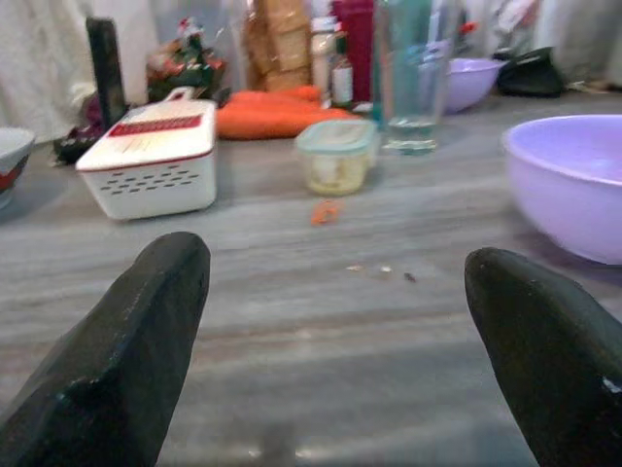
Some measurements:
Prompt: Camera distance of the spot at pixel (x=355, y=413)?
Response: 0.155 m

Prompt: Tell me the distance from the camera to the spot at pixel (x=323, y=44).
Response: 0.604 m

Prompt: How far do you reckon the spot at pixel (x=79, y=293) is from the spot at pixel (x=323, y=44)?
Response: 0.515 m

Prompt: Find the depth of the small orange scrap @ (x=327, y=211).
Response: 0.311 m

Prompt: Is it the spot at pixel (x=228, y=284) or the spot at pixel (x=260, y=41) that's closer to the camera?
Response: The spot at pixel (x=228, y=284)

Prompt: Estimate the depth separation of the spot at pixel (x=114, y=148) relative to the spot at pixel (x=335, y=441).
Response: 0.161 m

